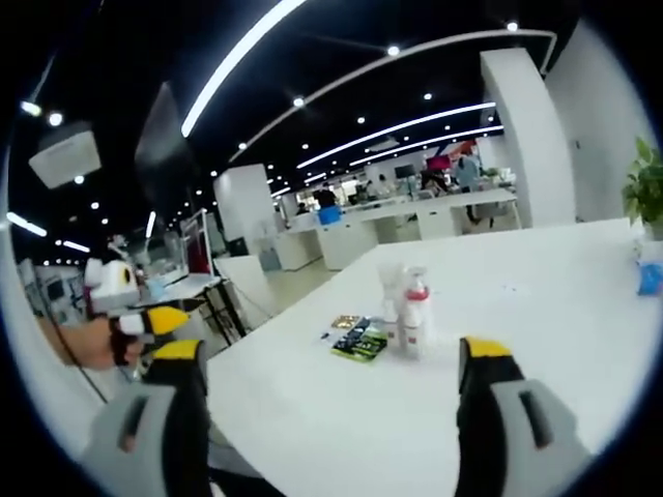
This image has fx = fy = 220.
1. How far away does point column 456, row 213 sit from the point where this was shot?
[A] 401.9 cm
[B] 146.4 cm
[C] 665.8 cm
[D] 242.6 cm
[D] 242.6 cm
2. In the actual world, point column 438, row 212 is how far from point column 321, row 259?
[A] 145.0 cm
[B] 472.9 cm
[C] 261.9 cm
[C] 261.9 cm
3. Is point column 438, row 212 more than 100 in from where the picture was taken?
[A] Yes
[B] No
[B] No
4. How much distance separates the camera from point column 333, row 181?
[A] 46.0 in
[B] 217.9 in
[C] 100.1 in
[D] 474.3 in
[B] 217.9 in
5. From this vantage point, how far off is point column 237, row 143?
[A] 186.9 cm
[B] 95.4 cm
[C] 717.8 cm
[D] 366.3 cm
[D] 366.3 cm
